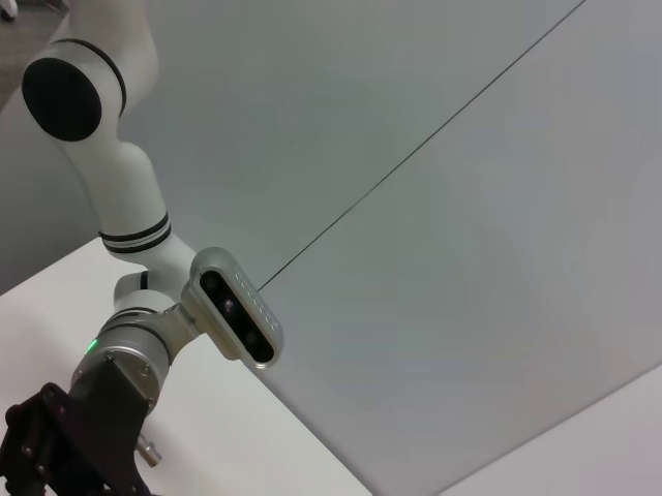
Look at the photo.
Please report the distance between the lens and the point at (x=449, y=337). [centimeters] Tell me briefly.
I'd estimate 81.4 centimeters.

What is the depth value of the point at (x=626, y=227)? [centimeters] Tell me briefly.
I'd estimate 71.6 centimeters.

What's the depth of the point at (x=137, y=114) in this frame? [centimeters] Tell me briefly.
About 77.9 centimeters from the camera.

